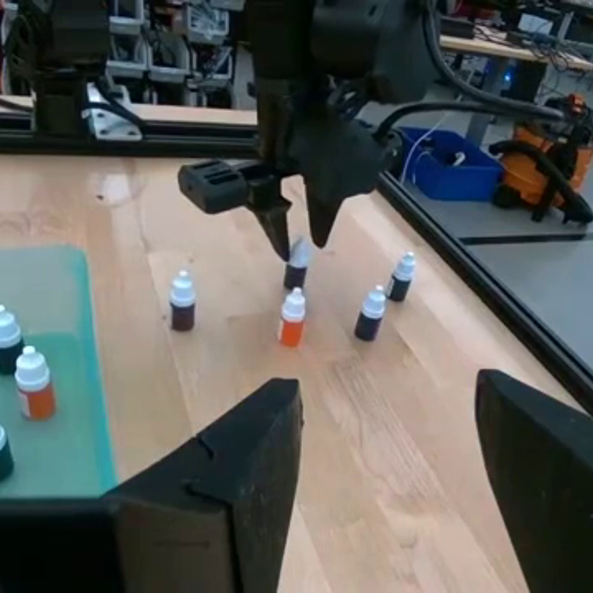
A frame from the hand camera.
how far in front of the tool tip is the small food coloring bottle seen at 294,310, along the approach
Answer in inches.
Something like 10.9 in.
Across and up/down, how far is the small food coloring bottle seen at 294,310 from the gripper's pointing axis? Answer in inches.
Move 1.8 in to the left and 3.7 in down.
